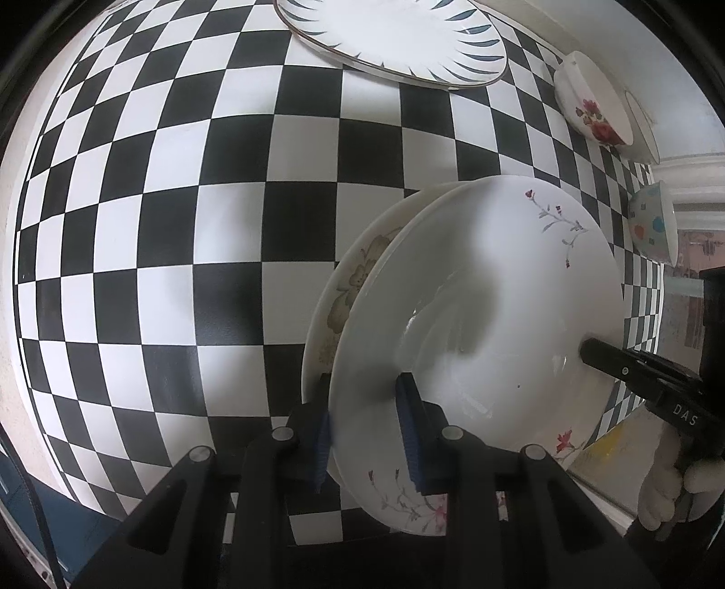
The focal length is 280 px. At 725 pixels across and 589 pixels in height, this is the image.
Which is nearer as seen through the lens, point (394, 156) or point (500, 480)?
point (500, 480)

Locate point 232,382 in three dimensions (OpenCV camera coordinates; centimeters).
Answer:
(-8.3, 4.8, 16.0)

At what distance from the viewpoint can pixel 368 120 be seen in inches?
6.29

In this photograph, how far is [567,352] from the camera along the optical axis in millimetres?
163

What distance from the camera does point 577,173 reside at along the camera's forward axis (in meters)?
0.220

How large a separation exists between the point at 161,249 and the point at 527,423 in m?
0.276

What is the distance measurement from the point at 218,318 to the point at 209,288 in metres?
0.019

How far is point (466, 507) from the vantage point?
4.8cm

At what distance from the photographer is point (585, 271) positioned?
0.473 ft

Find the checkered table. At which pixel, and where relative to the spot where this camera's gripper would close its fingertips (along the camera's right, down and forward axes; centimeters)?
(181, 226), offset (-11.4, -8.6, 1.2)

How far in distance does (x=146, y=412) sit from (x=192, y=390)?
49mm

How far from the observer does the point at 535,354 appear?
16.5cm

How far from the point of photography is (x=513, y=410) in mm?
164

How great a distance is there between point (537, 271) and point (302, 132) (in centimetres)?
17.2

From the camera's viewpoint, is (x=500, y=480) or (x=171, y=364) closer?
(x=500, y=480)

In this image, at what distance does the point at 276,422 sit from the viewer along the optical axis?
169mm

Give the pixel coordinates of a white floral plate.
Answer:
(476,317)

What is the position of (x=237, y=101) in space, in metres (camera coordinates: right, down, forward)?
(-0.084, -0.139, 0.135)
